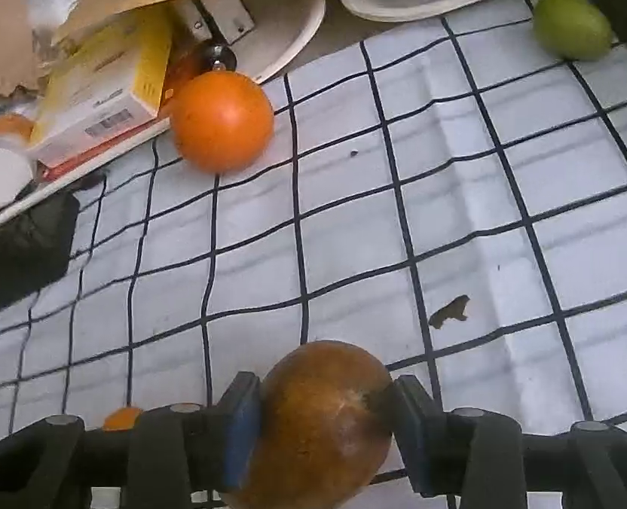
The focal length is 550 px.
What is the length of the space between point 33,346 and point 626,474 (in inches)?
12.16

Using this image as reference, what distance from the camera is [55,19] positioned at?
391 millimetres

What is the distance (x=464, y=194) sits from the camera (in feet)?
0.703

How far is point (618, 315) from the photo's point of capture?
0.532 feet

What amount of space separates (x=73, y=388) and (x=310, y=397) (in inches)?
7.31

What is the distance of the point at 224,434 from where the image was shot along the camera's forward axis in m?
0.103

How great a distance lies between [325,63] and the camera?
0.297 m

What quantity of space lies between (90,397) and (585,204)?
234 millimetres

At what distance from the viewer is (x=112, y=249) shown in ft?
1.000

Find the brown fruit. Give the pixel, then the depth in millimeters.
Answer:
(316,432), 123 millimeters

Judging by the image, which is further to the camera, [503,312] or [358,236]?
[358,236]

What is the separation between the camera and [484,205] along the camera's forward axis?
208 millimetres

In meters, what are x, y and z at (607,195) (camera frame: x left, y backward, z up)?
(-0.106, -0.185, 0.021)

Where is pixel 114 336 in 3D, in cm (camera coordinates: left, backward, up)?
(9.9, -26.7, -4.1)

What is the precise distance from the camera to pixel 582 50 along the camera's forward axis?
214 millimetres

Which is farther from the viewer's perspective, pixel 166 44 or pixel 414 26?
pixel 166 44

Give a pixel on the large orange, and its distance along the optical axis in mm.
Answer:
[221,121], 259 mm

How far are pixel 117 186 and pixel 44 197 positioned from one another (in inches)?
2.59

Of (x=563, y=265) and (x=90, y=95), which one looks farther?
(x=90, y=95)
